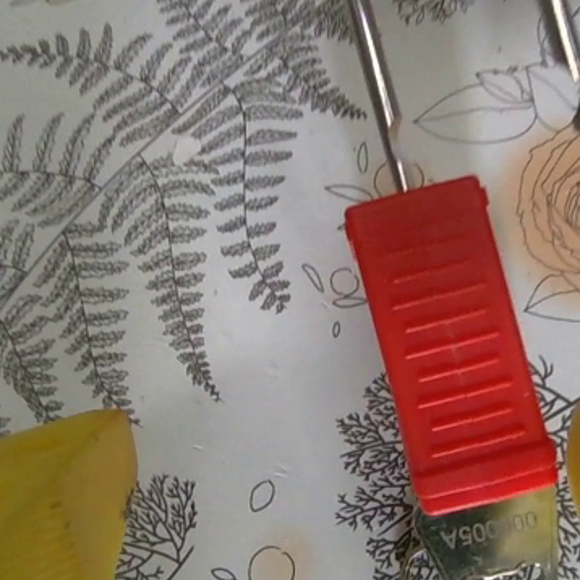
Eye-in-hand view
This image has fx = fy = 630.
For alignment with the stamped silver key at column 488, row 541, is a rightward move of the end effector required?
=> Yes
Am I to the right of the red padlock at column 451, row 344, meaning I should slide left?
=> No
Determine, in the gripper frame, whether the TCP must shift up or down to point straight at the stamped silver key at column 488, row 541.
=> Down
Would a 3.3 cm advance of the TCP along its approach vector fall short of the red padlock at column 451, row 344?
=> No
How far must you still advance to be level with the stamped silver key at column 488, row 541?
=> 0.008 m
